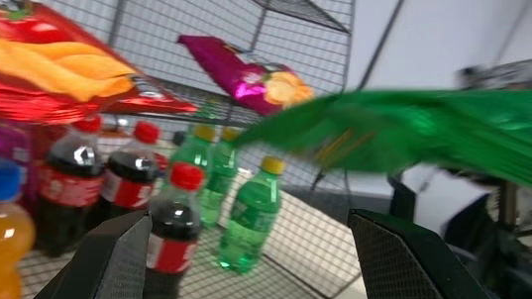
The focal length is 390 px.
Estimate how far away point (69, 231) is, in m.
0.385
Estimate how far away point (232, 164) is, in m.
0.545
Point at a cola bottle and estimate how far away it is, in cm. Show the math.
Position in the image: (70, 174)
Opposite edges: (39, 182), (100, 189)
Size in pixels = √((100 - 39)² + (189 - 182)²) = 61 px
Physical size ≈ 5.6 cm
Depth = focal length · physical size / size in pixels = 390 · 5.6 / 61 = 35.8 cm
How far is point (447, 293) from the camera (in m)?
0.063
